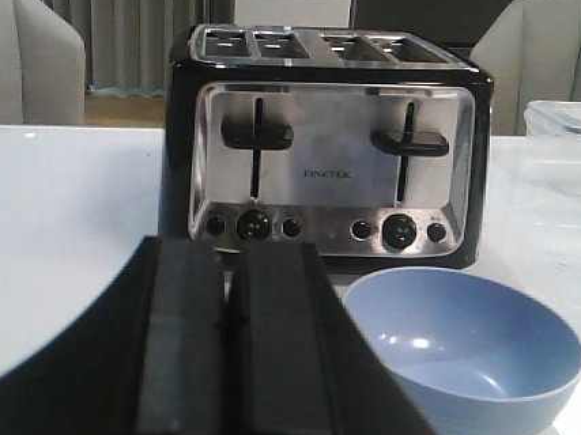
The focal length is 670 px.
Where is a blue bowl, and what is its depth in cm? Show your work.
Pixel: (480, 356)
Edge pixels: (415, 266), (542, 429)
Size in the image = sqrt((542 - 415)^2 + (429 - 266)^2) = 207 px
Physical size ≈ 12.9 cm
Depth = focal length * physical size / size in the image = 670 * 12.9 / 207 = 41.8 cm
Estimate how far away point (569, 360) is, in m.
0.370
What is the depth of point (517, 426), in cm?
33.3
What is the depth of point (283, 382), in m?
0.079
